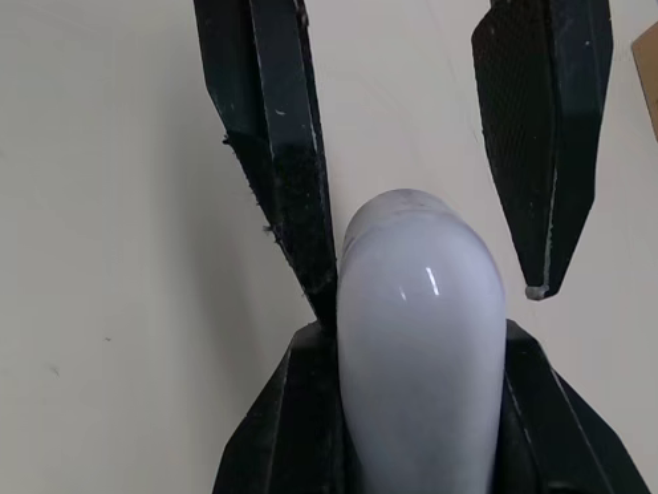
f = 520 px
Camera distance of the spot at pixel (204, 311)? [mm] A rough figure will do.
I'd estimate 180 mm.
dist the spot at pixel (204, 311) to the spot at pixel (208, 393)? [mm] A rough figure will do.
28 mm or so.
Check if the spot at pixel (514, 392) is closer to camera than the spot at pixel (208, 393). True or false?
true
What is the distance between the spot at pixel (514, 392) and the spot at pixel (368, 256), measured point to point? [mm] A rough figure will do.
My estimate is 25 mm.
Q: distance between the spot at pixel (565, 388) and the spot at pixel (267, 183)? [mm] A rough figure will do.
They're about 50 mm apart.
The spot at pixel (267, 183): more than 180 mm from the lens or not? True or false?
false
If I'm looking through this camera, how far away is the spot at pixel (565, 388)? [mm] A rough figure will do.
Roughly 64 mm from the viewpoint.
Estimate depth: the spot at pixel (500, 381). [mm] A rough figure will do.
I'd say 63 mm.
